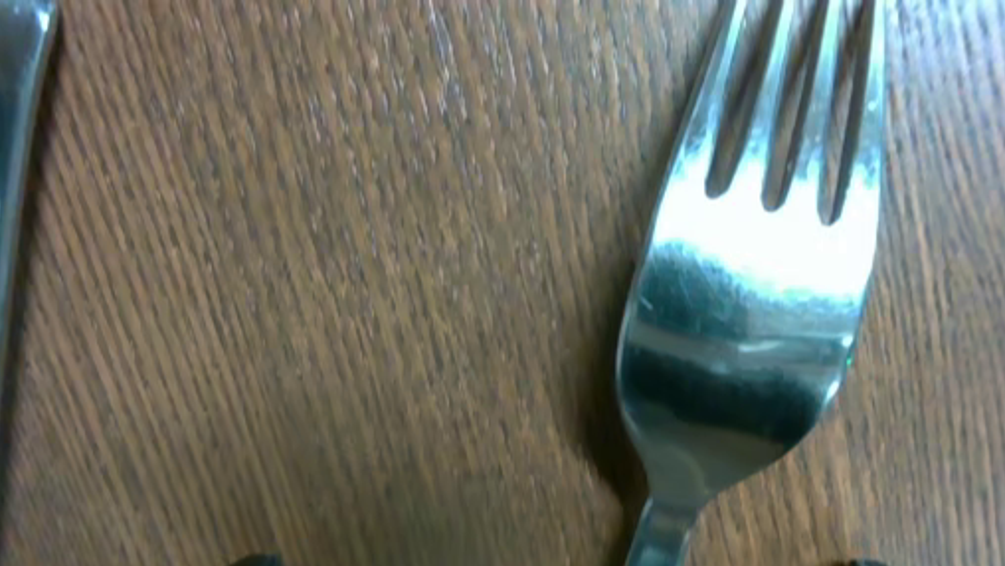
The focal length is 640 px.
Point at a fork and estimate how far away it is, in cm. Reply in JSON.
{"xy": [752, 274], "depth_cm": 7.6}
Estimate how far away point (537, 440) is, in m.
0.097
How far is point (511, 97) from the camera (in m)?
0.088
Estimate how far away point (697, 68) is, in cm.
8.5
